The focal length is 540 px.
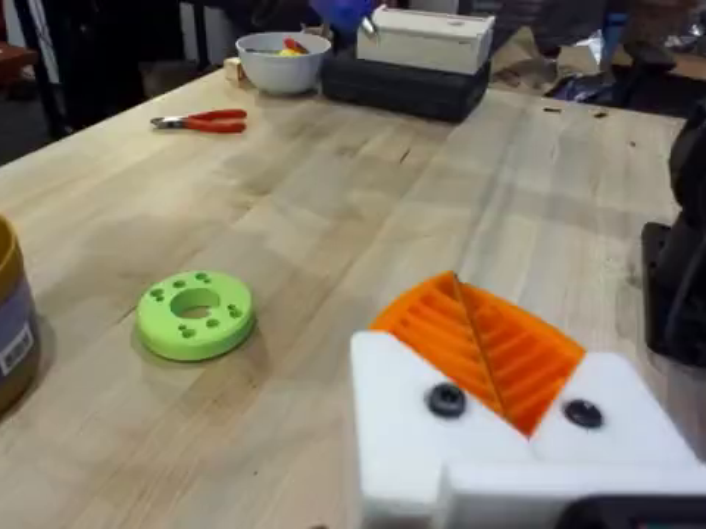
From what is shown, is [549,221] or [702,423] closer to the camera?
[702,423]

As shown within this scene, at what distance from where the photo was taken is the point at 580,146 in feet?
2.471

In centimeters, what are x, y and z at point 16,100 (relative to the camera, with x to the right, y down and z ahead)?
(-220.6, -107.6, 341.3)

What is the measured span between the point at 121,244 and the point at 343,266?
8.39 inches

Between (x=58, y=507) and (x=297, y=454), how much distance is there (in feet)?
0.449

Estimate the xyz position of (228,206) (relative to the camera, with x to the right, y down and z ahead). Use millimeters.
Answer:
(-134, -62, 570)

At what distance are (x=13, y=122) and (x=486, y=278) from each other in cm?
348.4

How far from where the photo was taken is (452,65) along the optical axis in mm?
804

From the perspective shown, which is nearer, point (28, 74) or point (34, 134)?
point (34, 134)

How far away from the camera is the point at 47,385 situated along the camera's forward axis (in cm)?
35.7

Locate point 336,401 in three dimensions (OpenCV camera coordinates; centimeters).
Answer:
(-1.2, 9.3, 36.3)

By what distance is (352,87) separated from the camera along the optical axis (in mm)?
833

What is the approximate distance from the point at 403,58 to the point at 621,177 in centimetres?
35.6

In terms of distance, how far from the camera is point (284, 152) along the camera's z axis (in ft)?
2.266

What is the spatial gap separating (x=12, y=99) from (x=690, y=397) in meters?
4.078

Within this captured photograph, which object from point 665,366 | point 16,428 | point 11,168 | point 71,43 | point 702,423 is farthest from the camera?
point 71,43

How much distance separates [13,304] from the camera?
1.037ft

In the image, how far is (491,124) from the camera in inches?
31.83

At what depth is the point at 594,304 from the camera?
466 millimetres

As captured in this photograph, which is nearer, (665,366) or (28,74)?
(665,366)

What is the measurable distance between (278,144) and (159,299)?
352 mm

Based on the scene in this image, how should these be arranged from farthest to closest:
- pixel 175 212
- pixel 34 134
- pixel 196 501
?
pixel 34 134
pixel 175 212
pixel 196 501

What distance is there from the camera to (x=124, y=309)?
1.396 feet
